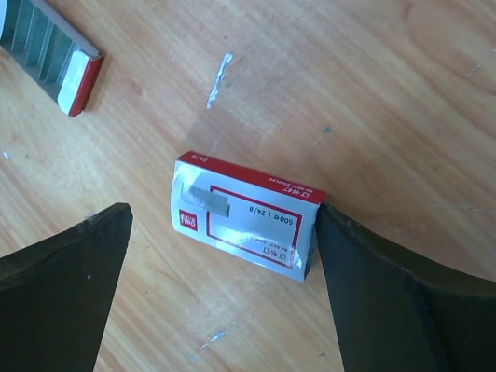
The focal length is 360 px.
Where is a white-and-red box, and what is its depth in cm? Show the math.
Pixel: (254, 214)
Endpoints: (171, 192), (315, 237)
Size in the image = √((315 − 171)² + (237 − 192)²) = 151 px
True size ≈ 6.8 cm
Distance from the camera = focal length × true size ÷ size in the image = 360 × 6.8 ÷ 151 = 16.2 cm
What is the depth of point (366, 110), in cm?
13.1
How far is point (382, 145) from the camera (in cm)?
13.2
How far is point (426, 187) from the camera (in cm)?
12.9
